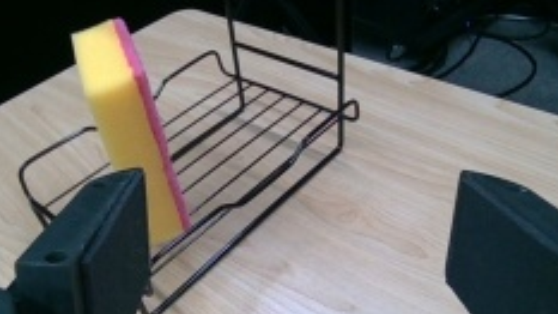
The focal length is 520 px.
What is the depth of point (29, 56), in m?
0.915
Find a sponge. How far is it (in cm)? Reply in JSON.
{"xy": [111, 75], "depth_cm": 23.7}
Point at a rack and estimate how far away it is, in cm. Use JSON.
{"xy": [252, 135], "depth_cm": 43.4}
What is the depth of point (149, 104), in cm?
24.6
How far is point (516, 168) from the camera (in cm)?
36.2
